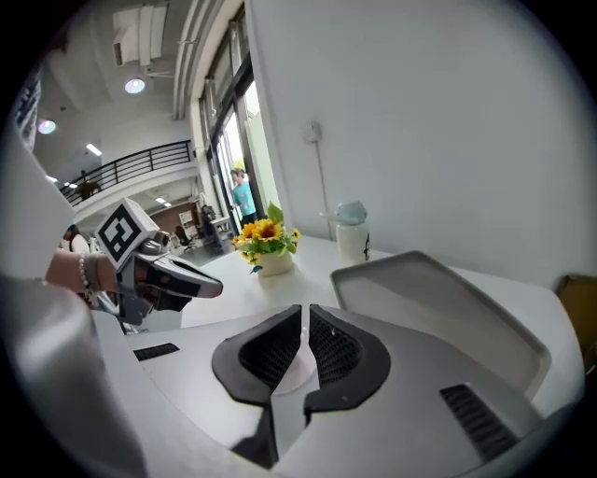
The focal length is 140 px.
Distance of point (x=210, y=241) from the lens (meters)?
It's roughly 3.304 meters from the lens.

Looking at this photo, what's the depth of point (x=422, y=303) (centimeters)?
19.2 centimeters.

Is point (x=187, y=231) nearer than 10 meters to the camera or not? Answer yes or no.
yes

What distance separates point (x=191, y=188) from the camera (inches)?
Its depth is about 158.8 inches.

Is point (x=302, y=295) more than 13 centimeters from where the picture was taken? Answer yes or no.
yes

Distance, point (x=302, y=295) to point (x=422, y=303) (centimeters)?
About 24.8 centimeters, straight-line.

